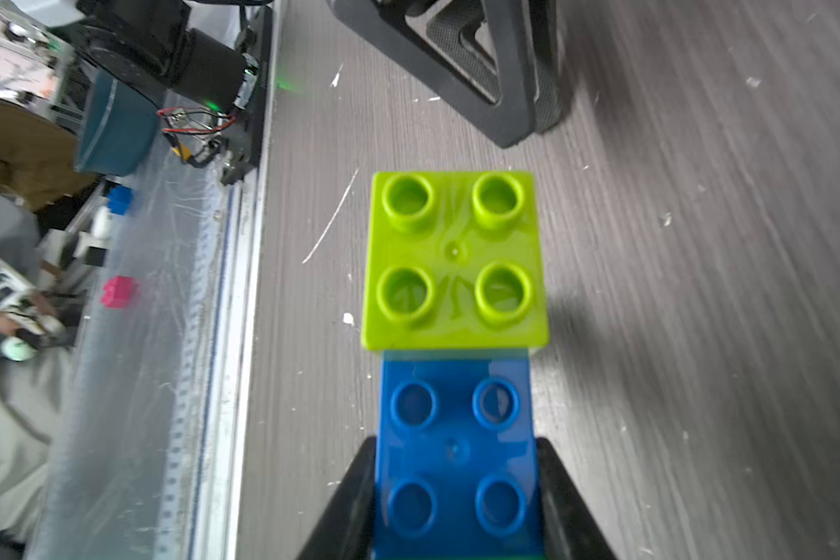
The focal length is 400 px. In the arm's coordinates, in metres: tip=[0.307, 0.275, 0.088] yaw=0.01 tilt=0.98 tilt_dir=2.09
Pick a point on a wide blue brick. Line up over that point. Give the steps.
Wide blue brick: at (457, 486)
Where the gripper would land: (585, 429)
Gap right in the image: about 0.011 m (as if seen from straight overhead; perspective puts the point's pixel left of the landing spot)
Gap up in the image: about -0.001 m
Image right, in the arm's axes = (cos(yaw), sin(yaw)) = (cos(0.01), sin(0.01)) = (1.000, 0.010)
Image up, in the arm's axes = (-sin(yaw), cos(yaw)) = (-0.010, 1.000)
Move = gap right * image right + gap up * image up = 0.011 * (1.000, 0.010) + (-0.001) * (-0.010, 1.000) = (0.011, -0.001) m
Goal = tip + move = (0.307, 0.275) + (0.011, -0.001) = (0.318, 0.274) m
Length of the move = sqrt(0.011^2 + (-0.001)^2) = 0.011 m
Lined up before moving (within 0.02 m)? 0.011 < 0.02, so yes
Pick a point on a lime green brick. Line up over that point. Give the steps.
Lime green brick: at (453, 284)
Where the gripper would land: (585, 429)
Gap right in the image: about 0.015 m (as if seen from straight overhead; perspective puts the point's pixel left of the landing spot)
Gap up in the image: about 0.031 m
Image right, in the arm's axes = (cos(yaw), sin(yaw)) = (cos(0.01), sin(0.01)) = (1.000, 0.010)
Image up, in the arm's axes = (-sin(yaw), cos(yaw)) = (-0.010, 1.000)
Move = gap right * image right + gap up * image up = 0.015 * (1.000, 0.010) + 0.031 * (-0.010, 1.000) = (0.015, 0.031) m
Goal = tip + move = (0.307, 0.275) + (0.015, 0.031) = (0.322, 0.306) m
Length of the move = sqrt(0.015^2 + 0.031^2) = 0.034 m
Lined up before moving (within 0.02 m)? 0.034 >= 0.02, so no
